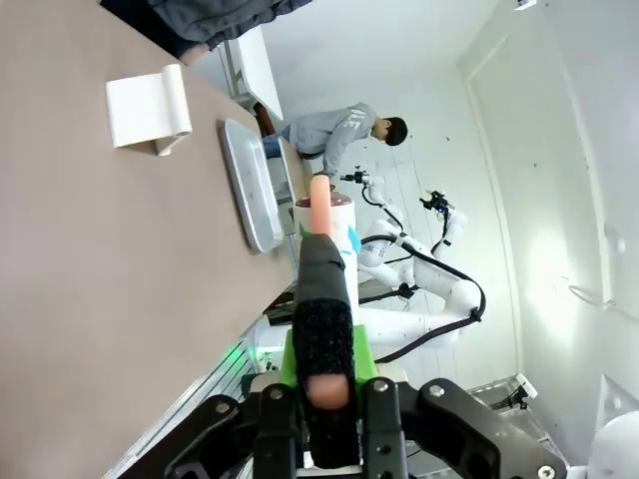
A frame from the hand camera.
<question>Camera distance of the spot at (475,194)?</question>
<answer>3902 mm</answer>
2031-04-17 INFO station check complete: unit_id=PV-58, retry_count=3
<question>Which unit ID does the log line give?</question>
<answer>The unit ID is PV-58.</answer>
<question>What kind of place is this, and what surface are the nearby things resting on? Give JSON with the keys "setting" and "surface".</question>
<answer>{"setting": "indoor robotics lab or workshop with white walls", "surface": "plain brown tabletop"}</answer>
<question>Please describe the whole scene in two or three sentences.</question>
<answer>The view is turned on its side and shows a brown tabletop with a partly unrolled white item and a pale, shallow tray, with dark gripper parts in the foreground. Behind the table, a person in a grey top stands near white robot arms with black cables. Another person in dark clothing is partly visible at the edge of the view.</answer>
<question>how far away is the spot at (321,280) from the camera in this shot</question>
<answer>123 mm</answer>
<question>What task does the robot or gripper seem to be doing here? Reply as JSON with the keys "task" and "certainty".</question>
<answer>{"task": "tabletop handling, possibly involving the white roll or cloth and the tray", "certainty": "low"}</answer>
